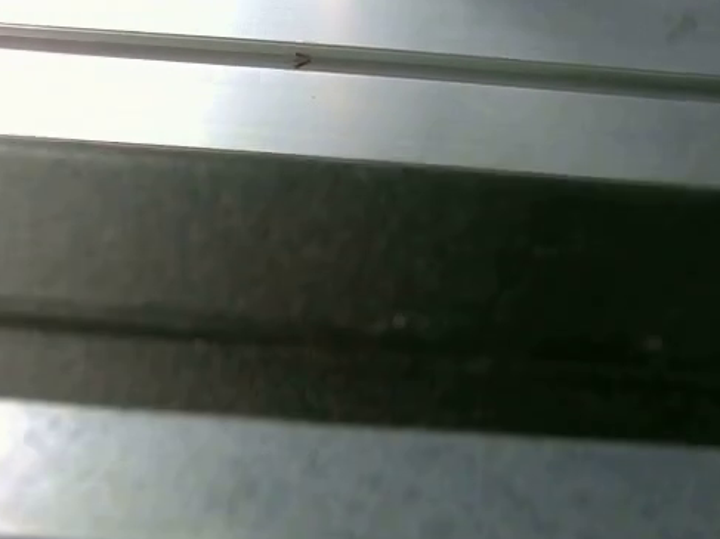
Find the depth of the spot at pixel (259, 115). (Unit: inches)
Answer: 7.9 inches
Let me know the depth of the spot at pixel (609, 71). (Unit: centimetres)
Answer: 20.9 centimetres
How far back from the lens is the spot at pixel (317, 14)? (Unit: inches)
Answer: 8.0 inches
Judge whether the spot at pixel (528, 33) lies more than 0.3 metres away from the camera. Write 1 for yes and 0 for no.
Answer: 0
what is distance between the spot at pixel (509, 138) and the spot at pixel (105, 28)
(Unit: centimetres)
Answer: 14.6 centimetres
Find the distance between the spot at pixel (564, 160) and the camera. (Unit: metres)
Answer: 0.205 metres
